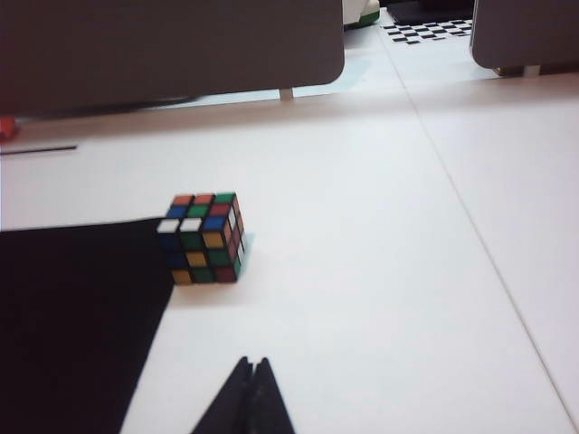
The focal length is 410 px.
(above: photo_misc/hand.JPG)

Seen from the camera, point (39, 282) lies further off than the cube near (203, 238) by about 2.1 inches.
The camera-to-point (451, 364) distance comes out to 10.7 inches.
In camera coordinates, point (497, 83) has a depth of 26.5 inches.
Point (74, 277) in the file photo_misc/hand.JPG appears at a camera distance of 15.1 inches.
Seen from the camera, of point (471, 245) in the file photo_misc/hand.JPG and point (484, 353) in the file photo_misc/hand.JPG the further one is point (471, 245) in the file photo_misc/hand.JPG.
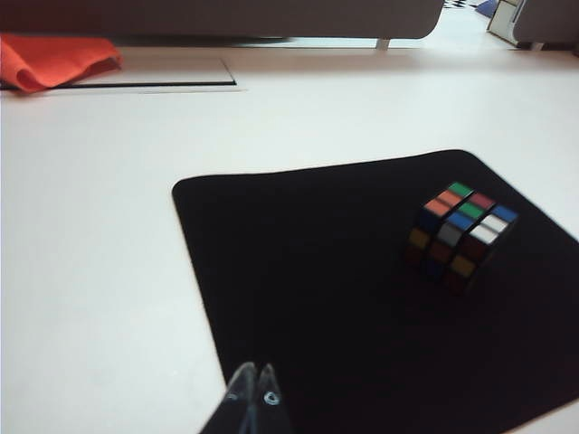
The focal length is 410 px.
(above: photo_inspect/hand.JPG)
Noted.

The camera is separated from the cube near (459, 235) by 12.0 inches.
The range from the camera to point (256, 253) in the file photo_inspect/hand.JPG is 13.2 inches.
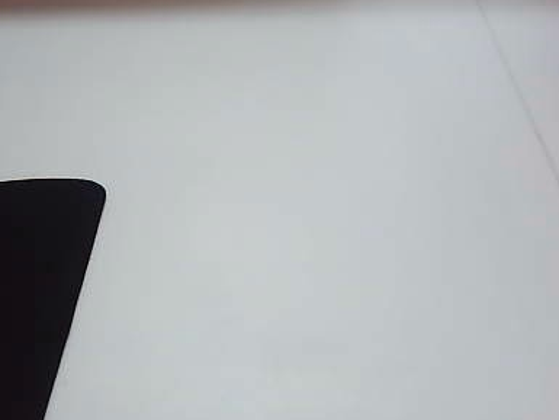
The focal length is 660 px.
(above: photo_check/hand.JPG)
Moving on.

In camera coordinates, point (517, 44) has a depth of 21.2 inches.
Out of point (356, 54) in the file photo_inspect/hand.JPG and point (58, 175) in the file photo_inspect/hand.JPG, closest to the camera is point (58, 175) in the file photo_inspect/hand.JPG.
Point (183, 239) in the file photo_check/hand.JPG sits 14.9 inches from the camera.
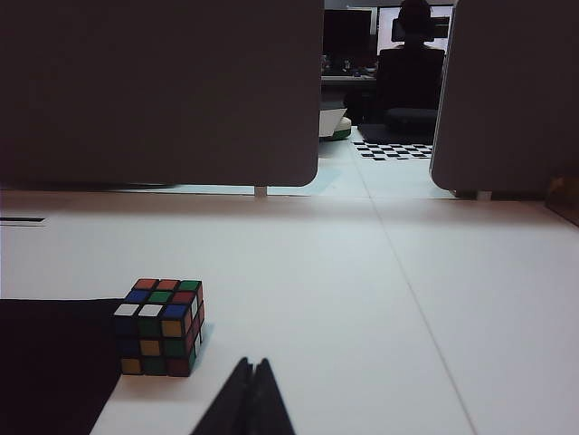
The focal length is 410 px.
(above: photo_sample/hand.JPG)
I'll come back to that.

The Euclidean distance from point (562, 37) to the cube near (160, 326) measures 27.1 inches.
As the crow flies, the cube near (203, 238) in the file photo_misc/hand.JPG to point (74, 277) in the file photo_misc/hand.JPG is 5.7 inches.
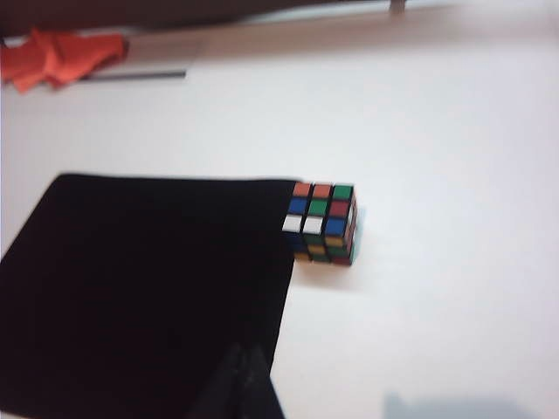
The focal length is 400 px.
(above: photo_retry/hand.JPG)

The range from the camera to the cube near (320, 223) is 13.6 inches.
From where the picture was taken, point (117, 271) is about 17.1 inches away.
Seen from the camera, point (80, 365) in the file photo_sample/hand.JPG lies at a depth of 13.6 inches.
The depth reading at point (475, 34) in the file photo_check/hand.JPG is 21.7 inches.
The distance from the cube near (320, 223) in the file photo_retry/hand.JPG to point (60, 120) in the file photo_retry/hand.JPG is 20.4 inches.
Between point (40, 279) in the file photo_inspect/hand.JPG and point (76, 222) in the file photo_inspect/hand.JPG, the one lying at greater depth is point (76, 222) in the file photo_inspect/hand.JPG.
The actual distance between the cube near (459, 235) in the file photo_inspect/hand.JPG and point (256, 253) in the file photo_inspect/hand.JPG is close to 6.2 inches.
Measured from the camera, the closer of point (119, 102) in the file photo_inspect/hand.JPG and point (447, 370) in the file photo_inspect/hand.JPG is point (447, 370) in the file photo_inspect/hand.JPG.
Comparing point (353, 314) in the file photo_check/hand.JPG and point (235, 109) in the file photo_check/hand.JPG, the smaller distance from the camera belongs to point (353, 314) in the file photo_check/hand.JPG.
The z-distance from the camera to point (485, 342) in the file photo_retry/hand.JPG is 12.3 inches.
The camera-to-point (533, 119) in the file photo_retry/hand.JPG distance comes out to 17.0 inches.
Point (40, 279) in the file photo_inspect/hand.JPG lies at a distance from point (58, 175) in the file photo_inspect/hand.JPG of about 5.0 inches.
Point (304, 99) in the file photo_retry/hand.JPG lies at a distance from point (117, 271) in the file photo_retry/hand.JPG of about 12.5 inches.
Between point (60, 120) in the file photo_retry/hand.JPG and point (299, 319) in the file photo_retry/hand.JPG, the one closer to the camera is point (299, 319) in the file photo_retry/hand.JPG.
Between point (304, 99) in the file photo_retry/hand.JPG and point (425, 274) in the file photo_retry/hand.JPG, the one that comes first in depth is point (425, 274) in the file photo_retry/hand.JPG.
